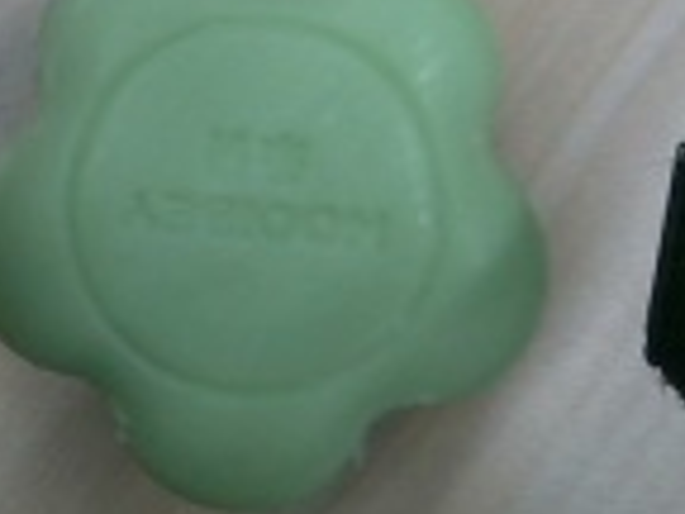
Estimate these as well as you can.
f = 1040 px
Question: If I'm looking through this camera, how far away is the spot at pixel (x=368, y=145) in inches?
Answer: 4.2

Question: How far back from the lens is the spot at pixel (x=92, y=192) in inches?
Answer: 4.1

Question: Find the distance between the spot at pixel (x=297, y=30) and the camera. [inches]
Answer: 4.2

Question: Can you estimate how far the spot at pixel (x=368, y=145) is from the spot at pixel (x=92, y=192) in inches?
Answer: 1.1

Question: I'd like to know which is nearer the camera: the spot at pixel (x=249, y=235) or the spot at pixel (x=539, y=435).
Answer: spot at pixel (x=249, y=235)

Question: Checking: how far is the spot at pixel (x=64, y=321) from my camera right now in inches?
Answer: 4.2

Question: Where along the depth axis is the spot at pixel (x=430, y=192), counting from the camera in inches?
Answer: 4.2

